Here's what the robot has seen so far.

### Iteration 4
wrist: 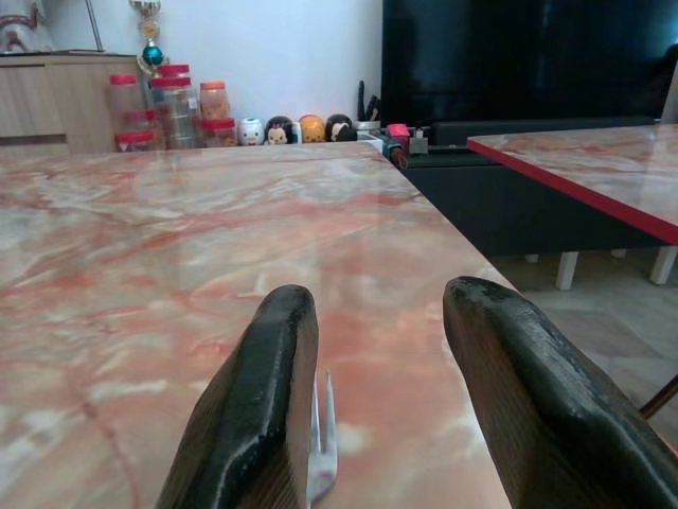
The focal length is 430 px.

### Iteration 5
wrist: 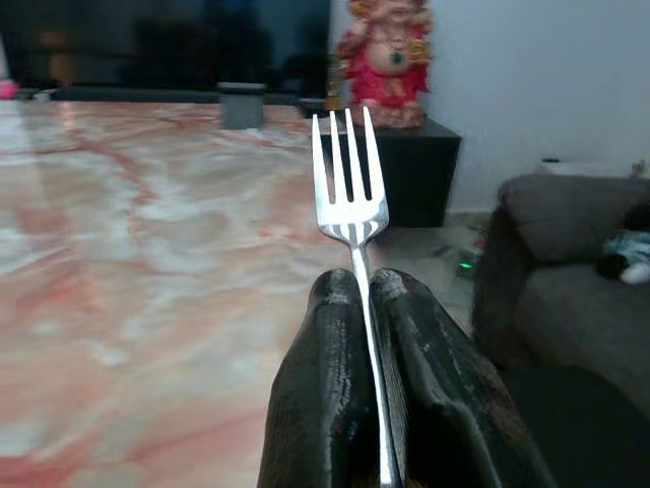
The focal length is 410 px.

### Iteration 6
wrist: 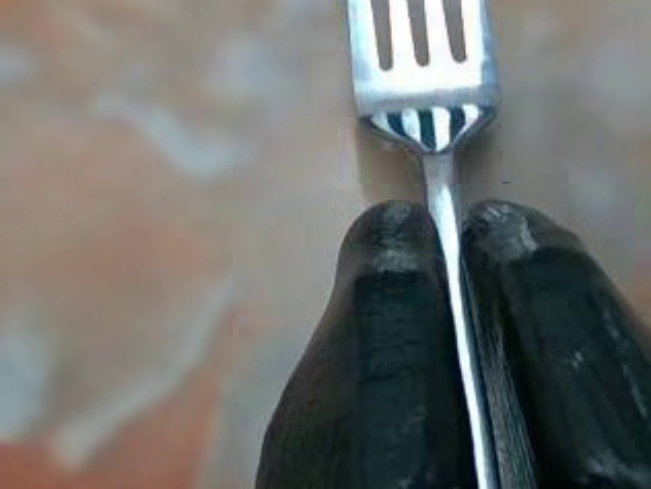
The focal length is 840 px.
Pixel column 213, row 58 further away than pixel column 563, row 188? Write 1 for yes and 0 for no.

1

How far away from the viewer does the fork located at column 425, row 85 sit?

about 14.0 cm

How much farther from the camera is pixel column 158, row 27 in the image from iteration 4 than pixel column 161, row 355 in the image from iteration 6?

133.9 cm

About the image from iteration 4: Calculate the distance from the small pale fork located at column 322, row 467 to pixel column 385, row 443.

about 2.8 cm

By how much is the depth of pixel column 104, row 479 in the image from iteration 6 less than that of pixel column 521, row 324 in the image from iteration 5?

85.5 cm

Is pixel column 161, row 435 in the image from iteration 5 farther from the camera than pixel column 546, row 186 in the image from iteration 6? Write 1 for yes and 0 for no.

1

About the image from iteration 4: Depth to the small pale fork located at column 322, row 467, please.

about 16.6 cm

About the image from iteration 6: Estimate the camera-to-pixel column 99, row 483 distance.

about 10.8 cm

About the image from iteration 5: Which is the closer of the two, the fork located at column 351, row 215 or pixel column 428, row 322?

pixel column 428, row 322

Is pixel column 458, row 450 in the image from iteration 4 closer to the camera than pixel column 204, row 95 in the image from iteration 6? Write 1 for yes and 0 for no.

0

